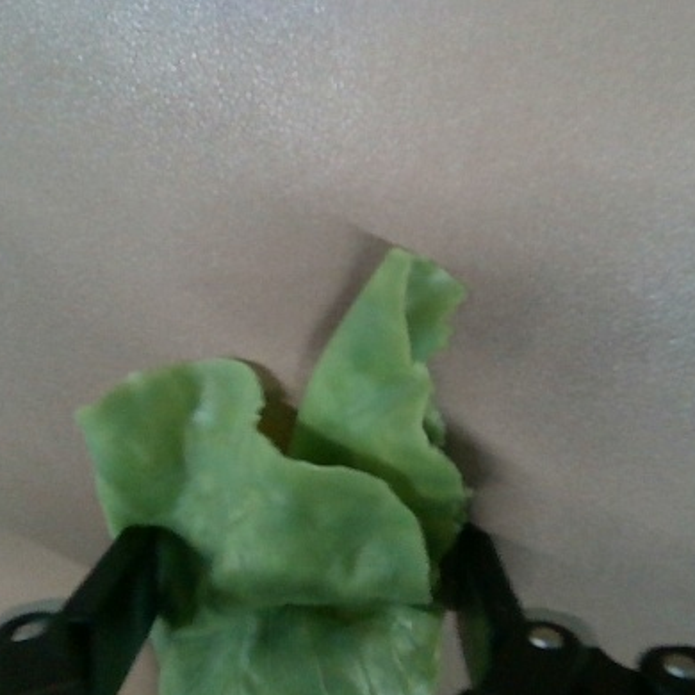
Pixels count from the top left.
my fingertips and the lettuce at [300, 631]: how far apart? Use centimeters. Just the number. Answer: 3.5
